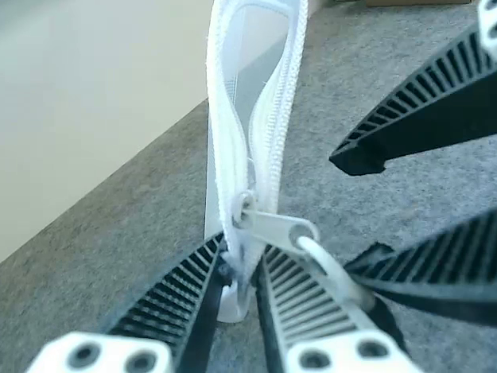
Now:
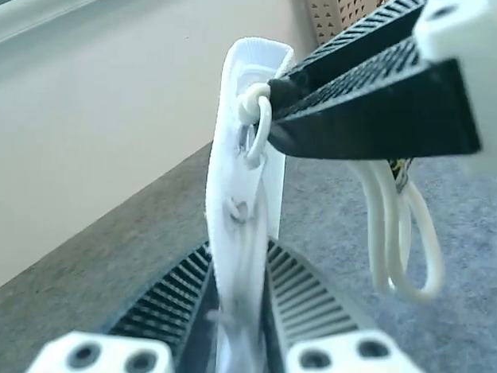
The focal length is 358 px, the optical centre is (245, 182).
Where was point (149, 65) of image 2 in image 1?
[144, 8]
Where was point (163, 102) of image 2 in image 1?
[163, 50]
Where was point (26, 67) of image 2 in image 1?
[15, 19]
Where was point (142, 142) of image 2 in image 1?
[145, 94]
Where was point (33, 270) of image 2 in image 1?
[49, 229]
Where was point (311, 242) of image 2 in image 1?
[327, 185]
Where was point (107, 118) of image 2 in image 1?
[106, 69]
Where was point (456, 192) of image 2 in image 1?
hidden
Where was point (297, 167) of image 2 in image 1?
[309, 109]
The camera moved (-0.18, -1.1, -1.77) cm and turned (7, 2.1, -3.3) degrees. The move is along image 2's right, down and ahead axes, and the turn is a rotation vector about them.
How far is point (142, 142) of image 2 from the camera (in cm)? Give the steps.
Same point in image 1: (145, 94)
Lens distortion: small
Corrected for the turn = (145, 94) rotated by (-7, -2.1, 3.3) degrees = (137, 133)
Shift in y = 133 − 142 = -9 px, too small to triangulate
Depth by eye ≈ 52.7 cm
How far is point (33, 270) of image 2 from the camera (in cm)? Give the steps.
Same point in image 1: (49, 229)
Lens distortion: small
Corrected for the turn = (49, 229) rotated by (-7, -2.1, 3.3) degrees = (23, 264)
Shift in x = 23 − 33 = -10 px
Pixels from centre = 23 − 245 = -222 px
Depth = (focal length × move right − pixels from centre × move ahead) ÷ shift = (358 × (-0.18) − (-222) × (-1.77)) ÷ (-10) = (-64.44 − 392.94) ÷ (-10) = -457.38 ÷ (-10) = 45.7 cm
